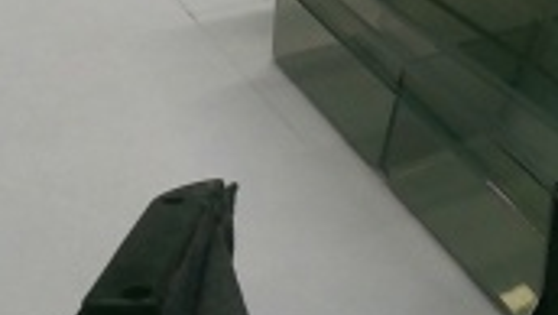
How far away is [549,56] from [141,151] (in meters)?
0.115

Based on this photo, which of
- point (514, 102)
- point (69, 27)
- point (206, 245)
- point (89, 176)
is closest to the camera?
point (206, 245)

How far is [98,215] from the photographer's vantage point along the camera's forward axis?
0.594 feet

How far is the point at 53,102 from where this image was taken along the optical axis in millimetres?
212

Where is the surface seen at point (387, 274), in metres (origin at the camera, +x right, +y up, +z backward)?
(0.028, -0.030, -0.176)

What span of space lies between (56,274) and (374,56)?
0.094 meters

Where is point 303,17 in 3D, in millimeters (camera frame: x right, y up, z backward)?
(7, 41, -210)

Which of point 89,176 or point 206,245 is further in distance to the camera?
point 89,176

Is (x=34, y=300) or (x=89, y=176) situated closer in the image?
(x=34, y=300)

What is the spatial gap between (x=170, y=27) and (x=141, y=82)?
33 mm

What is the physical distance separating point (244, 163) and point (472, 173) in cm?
6.6

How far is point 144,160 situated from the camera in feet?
0.649

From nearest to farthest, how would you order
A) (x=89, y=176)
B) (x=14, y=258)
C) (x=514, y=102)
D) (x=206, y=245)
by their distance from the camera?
(x=206, y=245) < (x=514, y=102) < (x=14, y=258) < (x=89, y=176)

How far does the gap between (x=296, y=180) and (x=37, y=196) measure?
6.8cm

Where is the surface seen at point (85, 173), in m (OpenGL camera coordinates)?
(-0.051, -0.005, -0.192)

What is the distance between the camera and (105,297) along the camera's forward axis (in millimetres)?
72

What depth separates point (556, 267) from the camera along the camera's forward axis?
9.2cm

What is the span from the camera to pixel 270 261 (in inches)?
6.90

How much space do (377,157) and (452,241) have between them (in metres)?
0.033

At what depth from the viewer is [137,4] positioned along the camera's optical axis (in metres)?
0.255

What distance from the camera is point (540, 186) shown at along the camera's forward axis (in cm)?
14.3

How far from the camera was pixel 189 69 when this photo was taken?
0.754 ft

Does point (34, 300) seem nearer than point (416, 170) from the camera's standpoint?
Yes
